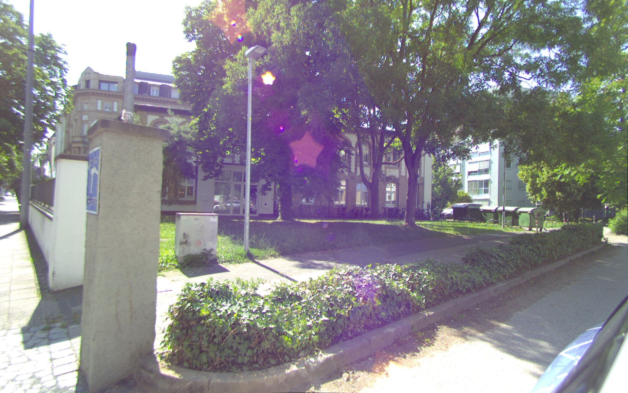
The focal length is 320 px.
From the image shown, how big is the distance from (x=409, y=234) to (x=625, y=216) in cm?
1730

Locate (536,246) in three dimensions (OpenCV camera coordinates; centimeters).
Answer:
(538, 122, 770)

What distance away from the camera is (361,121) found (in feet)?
25.8

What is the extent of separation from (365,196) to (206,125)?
16.2 m

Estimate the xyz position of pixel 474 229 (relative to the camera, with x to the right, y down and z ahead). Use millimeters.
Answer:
(8336, 1778, 16397)

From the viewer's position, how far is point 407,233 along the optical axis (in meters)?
13.1

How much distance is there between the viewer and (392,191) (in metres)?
29.7

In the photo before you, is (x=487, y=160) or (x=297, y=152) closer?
(x=297, y=152)

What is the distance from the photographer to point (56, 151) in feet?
227

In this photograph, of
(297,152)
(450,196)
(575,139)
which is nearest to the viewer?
(575,139)

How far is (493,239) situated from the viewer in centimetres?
1218

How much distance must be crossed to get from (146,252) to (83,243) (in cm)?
205

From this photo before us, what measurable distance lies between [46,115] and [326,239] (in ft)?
83.6

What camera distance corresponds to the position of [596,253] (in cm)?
1055

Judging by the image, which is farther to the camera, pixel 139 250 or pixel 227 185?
pixel 227 185

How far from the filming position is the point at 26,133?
26.3 m

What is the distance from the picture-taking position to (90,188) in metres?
38.3

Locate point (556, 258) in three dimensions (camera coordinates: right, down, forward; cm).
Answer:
(631, 163, 829)

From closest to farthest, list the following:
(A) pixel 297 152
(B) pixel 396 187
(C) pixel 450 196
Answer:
1. (A) pixel 297 152
2. (B) pixel 396 187
3. (C) pixel 450 196

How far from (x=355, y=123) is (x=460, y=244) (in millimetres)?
5494

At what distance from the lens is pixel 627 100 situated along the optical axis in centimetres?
2051

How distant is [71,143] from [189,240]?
51997mm

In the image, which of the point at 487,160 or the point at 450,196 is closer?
the point at 450,196
